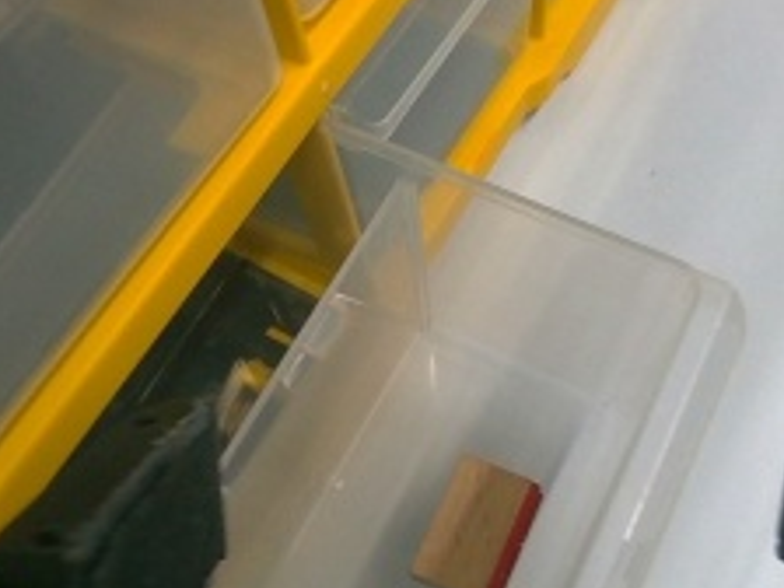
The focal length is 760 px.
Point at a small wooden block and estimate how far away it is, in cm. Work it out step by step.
Location: (491, 502)
Endpoints: (438, 515), (518, 549)
Apparent size = sqrt((518 - 438)^2 + (549 - 515)^2) = 87 px
Actual size ≈ 2.4 cm
Depth = focal length * actual size / apparent size = 760 * 2.4 / 87 = 21.0 cm
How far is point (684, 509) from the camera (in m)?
0.238
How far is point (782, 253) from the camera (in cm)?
26.9
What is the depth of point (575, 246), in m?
0.163
